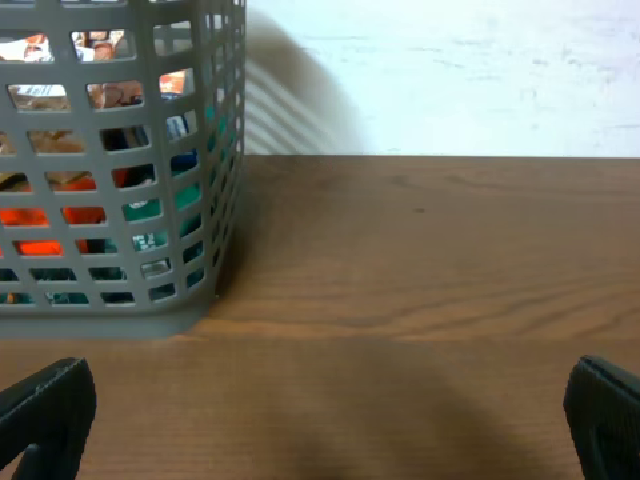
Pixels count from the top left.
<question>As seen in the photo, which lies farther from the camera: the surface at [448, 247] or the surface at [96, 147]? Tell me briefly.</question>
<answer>It's the surface at [448, 247].</answer>
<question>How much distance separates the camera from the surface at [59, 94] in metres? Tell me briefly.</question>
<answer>I'd say 0.220 m.</answer>
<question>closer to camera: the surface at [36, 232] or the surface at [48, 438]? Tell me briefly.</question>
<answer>the surface at [48, 438]</answer>
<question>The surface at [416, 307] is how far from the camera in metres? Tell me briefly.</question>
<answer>It's roughly 0.357 m from the lens.</answer>
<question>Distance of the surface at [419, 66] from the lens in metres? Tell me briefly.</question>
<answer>I'd estimate 0.541 m.</answer>
